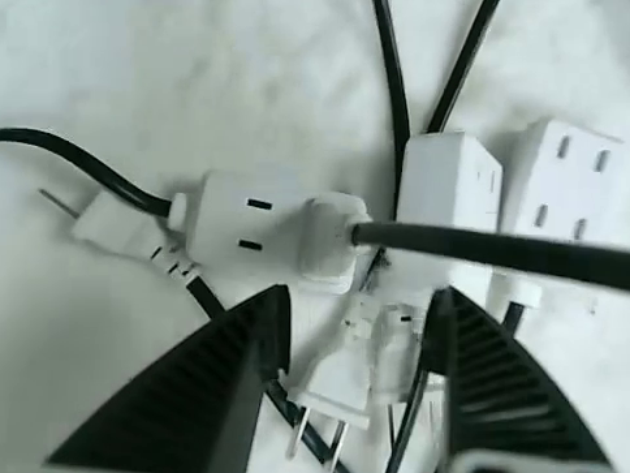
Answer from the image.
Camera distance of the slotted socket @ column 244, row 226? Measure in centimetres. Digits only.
17.6

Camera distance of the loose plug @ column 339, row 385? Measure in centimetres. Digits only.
17.3

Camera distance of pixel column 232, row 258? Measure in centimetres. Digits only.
17.8

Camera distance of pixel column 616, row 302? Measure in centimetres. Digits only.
19.5

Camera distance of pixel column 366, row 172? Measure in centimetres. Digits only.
19.2

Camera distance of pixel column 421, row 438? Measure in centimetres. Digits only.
18.9

